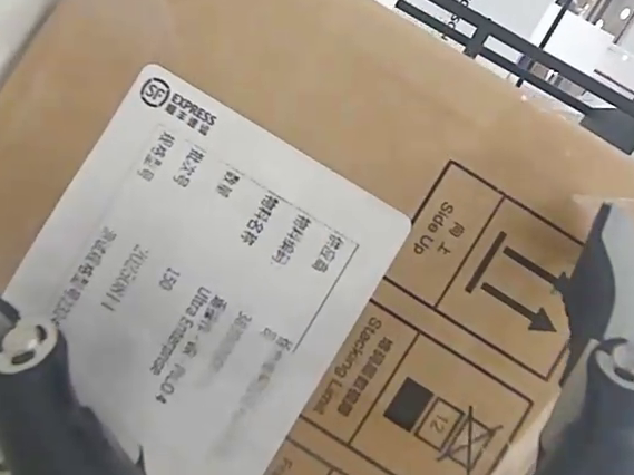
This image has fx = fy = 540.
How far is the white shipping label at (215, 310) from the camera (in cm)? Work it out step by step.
True size ≈ 7.5 cm
Opposite edges: (52, 210), (320, 375)
Apparent size = √((320 − 52)² + (375 − 210)²) = 315 px
Depth = focal length × true size ÷ apparent size = 540 × 7.5 ÷ 315 = 12.9 cm
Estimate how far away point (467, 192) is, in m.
0.126
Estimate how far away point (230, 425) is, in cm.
12.6
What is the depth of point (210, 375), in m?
0.126
